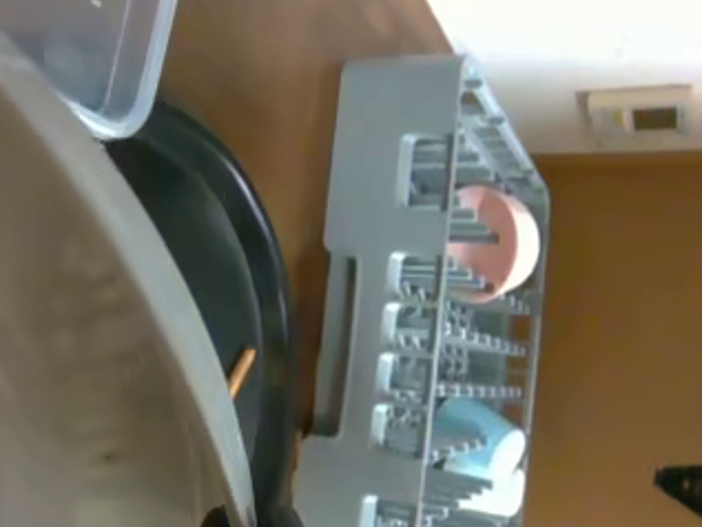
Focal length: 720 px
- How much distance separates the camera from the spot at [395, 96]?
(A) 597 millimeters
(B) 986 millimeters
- (A)
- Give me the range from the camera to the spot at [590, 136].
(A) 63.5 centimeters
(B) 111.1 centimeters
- (B)
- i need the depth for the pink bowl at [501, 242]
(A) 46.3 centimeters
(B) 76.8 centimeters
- (B)
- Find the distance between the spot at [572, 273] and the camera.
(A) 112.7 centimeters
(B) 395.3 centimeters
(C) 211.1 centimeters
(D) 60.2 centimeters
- (A)
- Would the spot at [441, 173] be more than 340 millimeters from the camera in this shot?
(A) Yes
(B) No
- (A)
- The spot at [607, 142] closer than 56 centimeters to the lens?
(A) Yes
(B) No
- (B)
